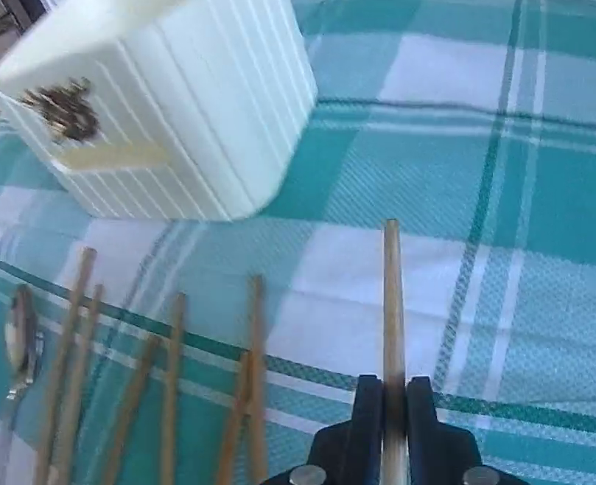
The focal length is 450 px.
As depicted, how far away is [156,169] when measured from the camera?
22.8cm

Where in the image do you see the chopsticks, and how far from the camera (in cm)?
(126, 421), 20.6 cm

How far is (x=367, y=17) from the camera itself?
0.345 metres

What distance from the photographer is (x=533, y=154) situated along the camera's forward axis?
22.0 cm

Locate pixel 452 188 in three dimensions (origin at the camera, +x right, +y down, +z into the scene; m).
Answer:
(0.079, -0.029, 0.224)

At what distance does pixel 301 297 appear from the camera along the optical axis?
21.5cm

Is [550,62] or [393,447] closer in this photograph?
[393,447]

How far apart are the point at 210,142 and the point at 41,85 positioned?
0.312 ft

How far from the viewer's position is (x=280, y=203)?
25.3cm

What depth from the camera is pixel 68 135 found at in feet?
0.720

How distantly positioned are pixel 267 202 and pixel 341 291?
74mm

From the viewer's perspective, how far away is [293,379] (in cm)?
19.3

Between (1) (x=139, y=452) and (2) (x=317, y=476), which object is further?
(1) (x=139, y=452)

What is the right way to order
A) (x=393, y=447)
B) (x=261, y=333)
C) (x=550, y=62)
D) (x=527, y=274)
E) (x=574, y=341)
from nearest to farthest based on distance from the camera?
(x=393, y=447) < (x=574, y=341) < (x=527, y=274) < (x=261, y=333) < (x=550, y=62)

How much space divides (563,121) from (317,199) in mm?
152

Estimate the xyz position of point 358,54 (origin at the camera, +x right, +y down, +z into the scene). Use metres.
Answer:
(0.040, -0.140, 0.315)

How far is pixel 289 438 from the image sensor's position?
179 millimetres

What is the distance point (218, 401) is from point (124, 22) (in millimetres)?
255
